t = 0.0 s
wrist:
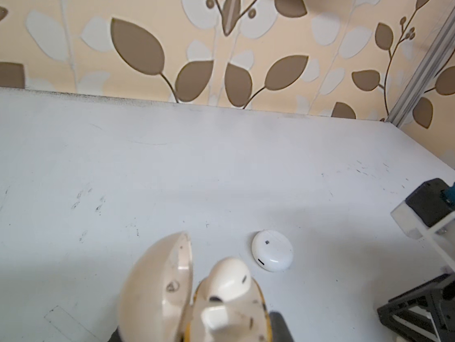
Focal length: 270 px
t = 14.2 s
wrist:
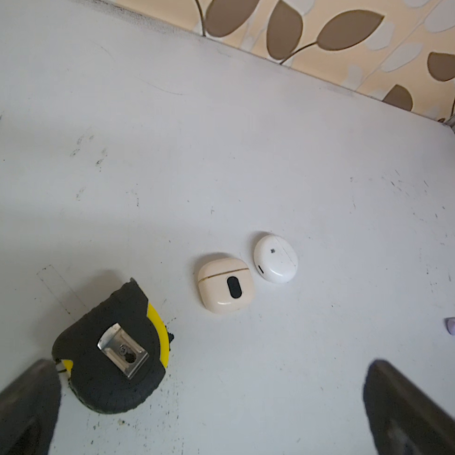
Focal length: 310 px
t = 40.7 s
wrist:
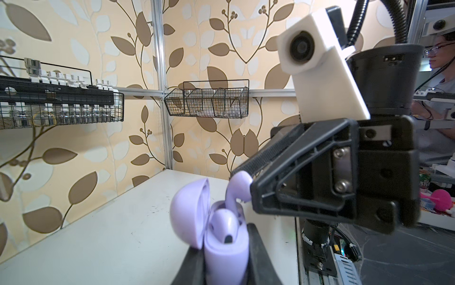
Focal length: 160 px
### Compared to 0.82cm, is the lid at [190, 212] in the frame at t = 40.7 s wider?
yes

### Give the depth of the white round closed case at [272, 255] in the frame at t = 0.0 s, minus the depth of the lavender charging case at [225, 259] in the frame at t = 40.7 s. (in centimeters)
23.6cm

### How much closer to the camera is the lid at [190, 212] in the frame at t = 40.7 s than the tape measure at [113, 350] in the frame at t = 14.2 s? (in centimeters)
13.8cm

